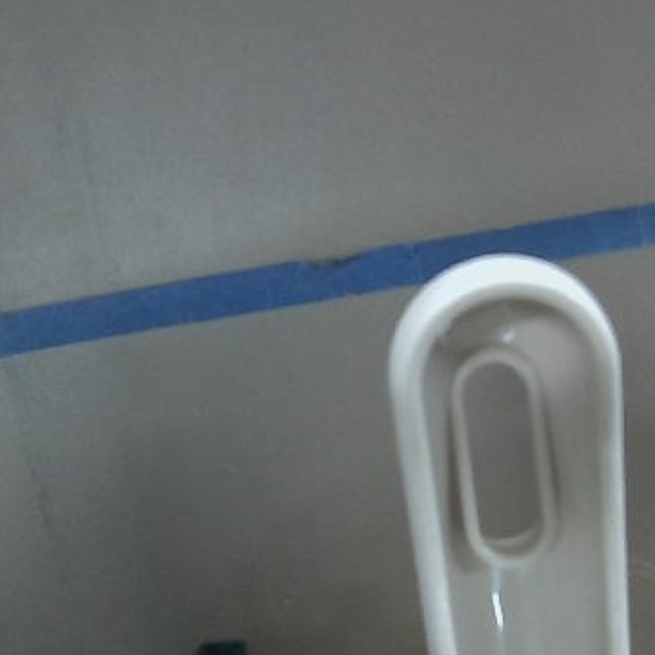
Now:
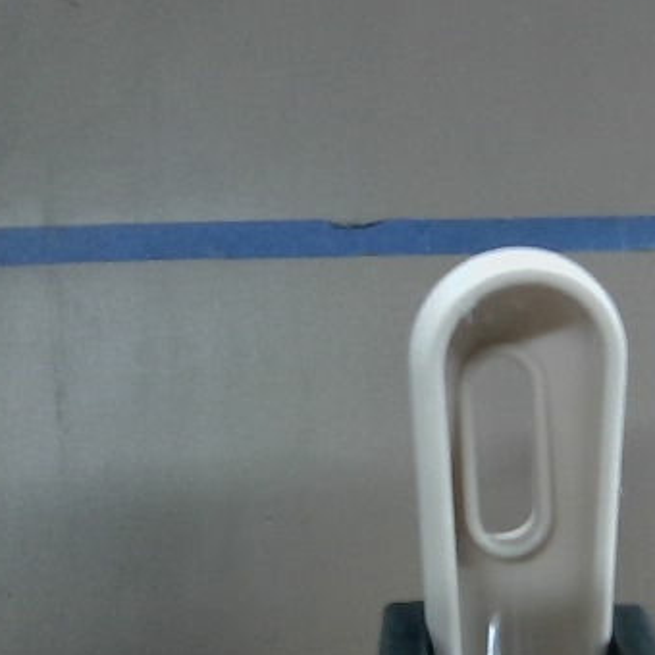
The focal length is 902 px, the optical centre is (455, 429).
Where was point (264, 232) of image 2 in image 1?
[233, 285]
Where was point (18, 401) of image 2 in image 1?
[0, 512]
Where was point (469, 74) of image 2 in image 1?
[442, 58]
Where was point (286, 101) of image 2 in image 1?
[233, 125]
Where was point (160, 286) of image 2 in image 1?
[129, 363]
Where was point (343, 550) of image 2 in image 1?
[373, 621]
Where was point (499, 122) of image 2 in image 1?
[485, 112]
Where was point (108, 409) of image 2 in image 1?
[98, 507]
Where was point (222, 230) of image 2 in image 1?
[186, 290]
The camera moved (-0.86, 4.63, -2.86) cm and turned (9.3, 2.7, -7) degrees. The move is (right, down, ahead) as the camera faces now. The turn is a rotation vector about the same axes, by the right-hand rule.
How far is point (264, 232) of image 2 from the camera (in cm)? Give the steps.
Same point in image 1: (233, 285)
Lens distortion: small
Corrected for the turn = (233, 285) rotated by (-9.3, -2.7, 7) degrees = (201, 403)
Parallax in y = 403 - 232 = 171 px
Pixels from centre = 403 - 429 = -26 px
Depth = (focal length * move down - pixels from centre * move ahead) / parallax = (902 * 4.63 - (-26) * (-2.86)) / 171 = (4176.26 - 74.36) / 171 = 4101.9 / 171 = 24.0 cm
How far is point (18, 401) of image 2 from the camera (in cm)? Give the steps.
Same point in image 1: (0, 512)
Lens distortion: small
Corrected for the turn = (0, 512) rotated by (-9.3, -2.7, 7) degrees = (-83, 605)
Parallax in y = 605 - 401 = 204 px
Pixels from centre = 605 - 429 = 176 px
Depth = (focal length * move down - pixels from centre * move ahead) / parallax = (902 * 4.63 - 176 * (-2.86)) / 204 = (4176.26 - (-503.36)) / 204 = 4679.62 / 204 = 22.9 cm
